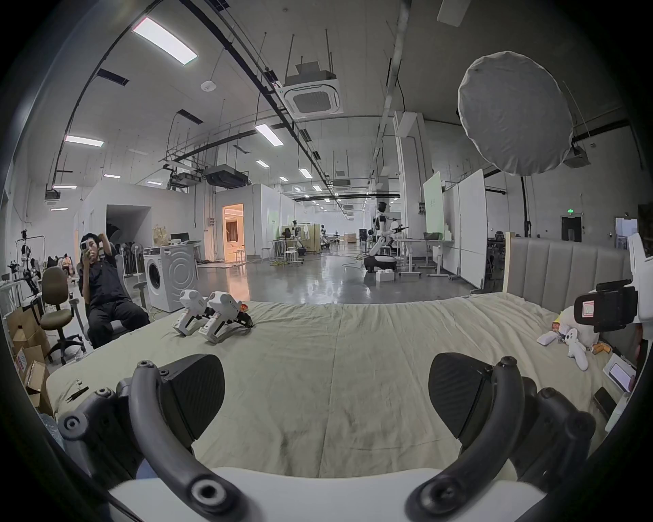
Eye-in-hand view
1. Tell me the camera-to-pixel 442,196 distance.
3.55 m
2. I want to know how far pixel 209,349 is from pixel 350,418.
0.52 m
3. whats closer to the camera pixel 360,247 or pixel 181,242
Pixel 181,242
